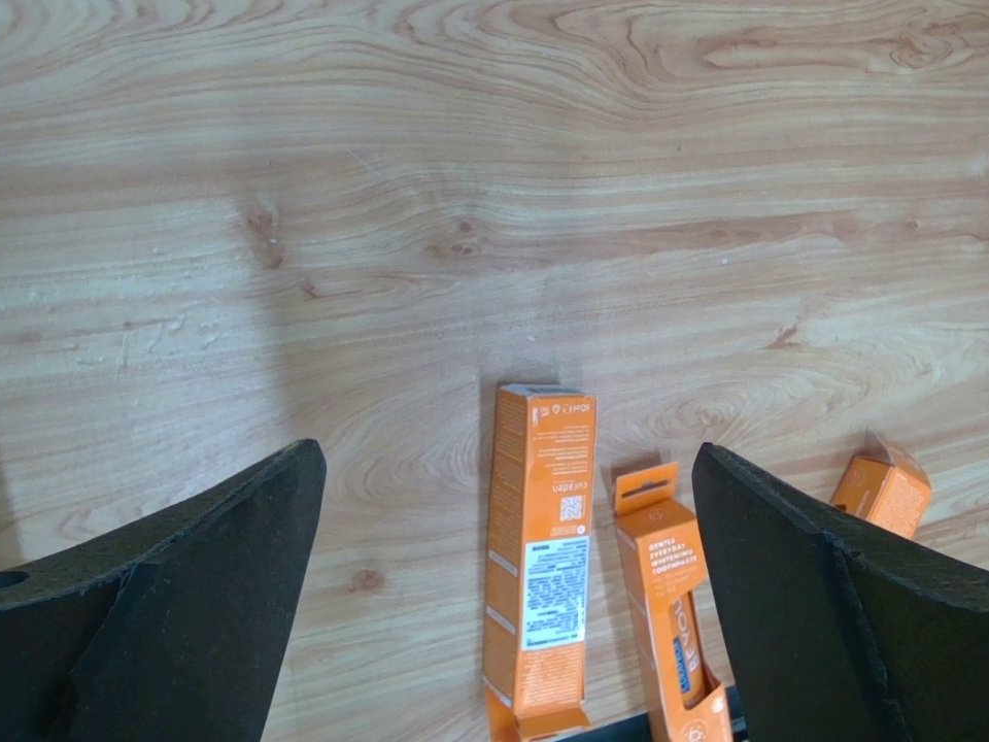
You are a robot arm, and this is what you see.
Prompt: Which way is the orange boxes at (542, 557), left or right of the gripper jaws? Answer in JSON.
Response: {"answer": "right"}

